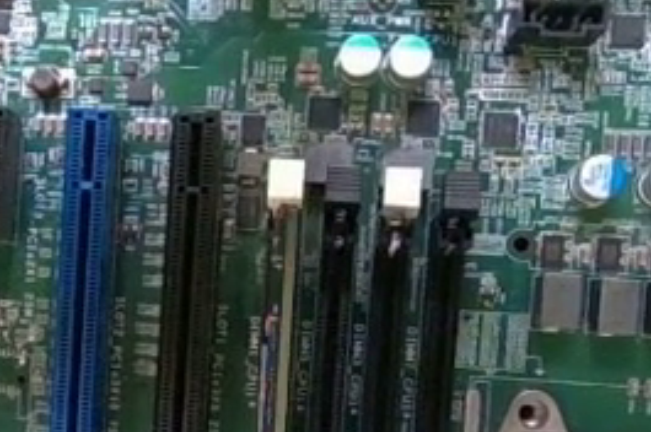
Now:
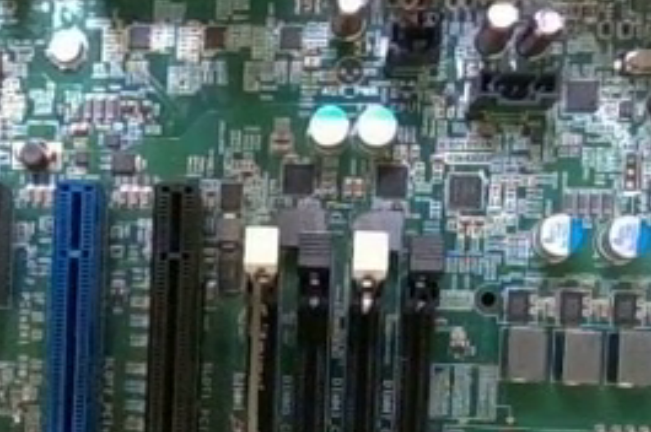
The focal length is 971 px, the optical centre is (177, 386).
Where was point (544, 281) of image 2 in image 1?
[579, 226]
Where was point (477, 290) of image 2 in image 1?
[510, 235]
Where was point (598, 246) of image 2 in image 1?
[639, 191]
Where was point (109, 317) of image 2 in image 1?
[121, 255]
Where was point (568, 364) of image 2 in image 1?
[603, 314]
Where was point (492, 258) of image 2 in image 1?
[526, 202]
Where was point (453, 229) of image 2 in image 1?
[486, 169]
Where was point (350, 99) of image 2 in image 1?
[381, 29]
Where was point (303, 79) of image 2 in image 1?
[332, 7]
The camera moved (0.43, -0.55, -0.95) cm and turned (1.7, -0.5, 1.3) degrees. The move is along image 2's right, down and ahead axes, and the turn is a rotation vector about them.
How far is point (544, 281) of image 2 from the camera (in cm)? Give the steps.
Match in image 1: (579, 226)
Lens distortion: small
With the camera's turn undone = (579, 226) rotated by (-1.7, 0.5, -1.3) degrees = (584, 246)
Shift in x = 584 - 544 = 40 px
Pixels from centre = 584 - 177 = 407 px
Depth = (focal length * move right - pixels from centre * move ahead) / shift = (971 * 0.43 - 407 * (-0.95)) / 40 = (417.53 - (-386.65)) / 40 = 804.18 / 40 = 20.1 cm
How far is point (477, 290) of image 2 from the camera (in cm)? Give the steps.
Match in image 1: (510, 235)
Lens distortion: small
With the camera's turn undone = (510, 235) rotated by (-1.7, 0.5, -1.3) degrees = (515, 256)
Shift in x = 515 - 477 = 38 px
Pixels from centre = 515 - 177 = 338 px
Depth = (focal length * move right - pixels from centre * move ahead) / shift = (971 * 0.43 - 338 * (-0.95)) / 38 = (417.53 - (-321.1)) / 38 = 738.63 / 38 = 19.4 cm
